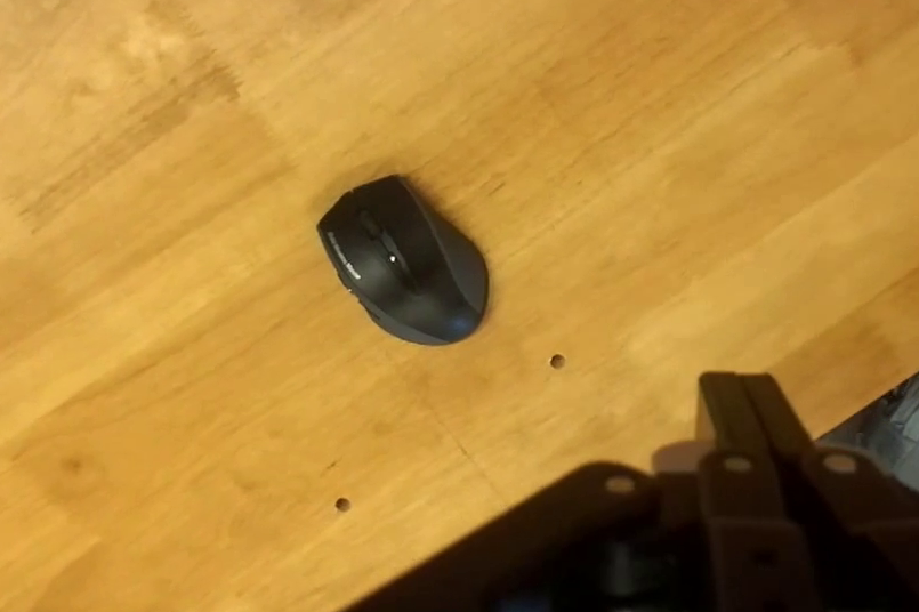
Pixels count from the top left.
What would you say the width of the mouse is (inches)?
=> 2.6
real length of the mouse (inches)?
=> 4.0
